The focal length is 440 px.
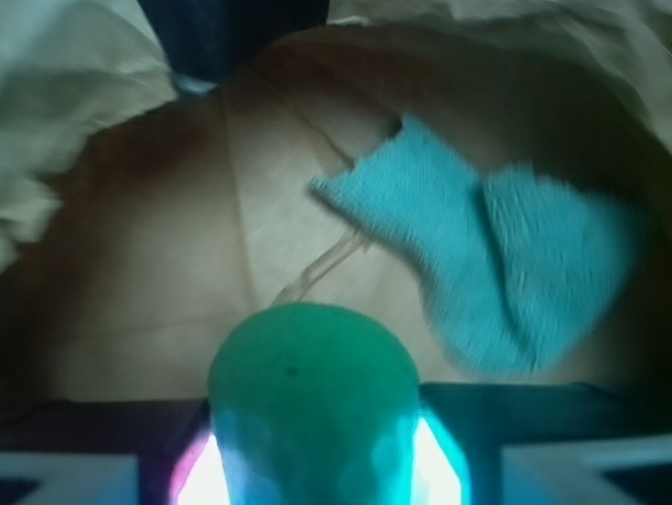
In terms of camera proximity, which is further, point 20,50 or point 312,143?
point 312,143

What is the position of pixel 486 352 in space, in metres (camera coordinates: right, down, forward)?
(0.056, 0.037, 0.167)

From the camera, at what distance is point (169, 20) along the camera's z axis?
0.07m

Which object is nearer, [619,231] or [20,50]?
[20,50]

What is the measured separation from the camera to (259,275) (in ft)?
0.54

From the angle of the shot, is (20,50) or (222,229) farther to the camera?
(222,229)

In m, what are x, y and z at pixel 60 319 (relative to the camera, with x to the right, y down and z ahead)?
(-0.103, 0.025, 0.155)

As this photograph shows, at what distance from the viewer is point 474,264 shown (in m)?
0.16

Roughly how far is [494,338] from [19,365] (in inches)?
7.06

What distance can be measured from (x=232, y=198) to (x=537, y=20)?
11.1cm

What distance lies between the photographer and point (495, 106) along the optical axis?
149 mm

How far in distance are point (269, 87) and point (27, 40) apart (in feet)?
0.35

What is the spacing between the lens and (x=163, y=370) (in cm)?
15.9

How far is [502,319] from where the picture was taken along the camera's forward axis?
0.536 feet

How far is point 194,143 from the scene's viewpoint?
16.4 centimetres

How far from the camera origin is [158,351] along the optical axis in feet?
0.52

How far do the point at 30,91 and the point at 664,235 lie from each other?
176 mm

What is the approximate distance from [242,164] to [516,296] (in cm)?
10.9

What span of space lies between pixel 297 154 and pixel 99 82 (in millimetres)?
95

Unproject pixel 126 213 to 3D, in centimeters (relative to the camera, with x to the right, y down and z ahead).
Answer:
(-7.8, -1.5, 16.0)

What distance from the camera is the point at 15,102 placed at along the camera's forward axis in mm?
70
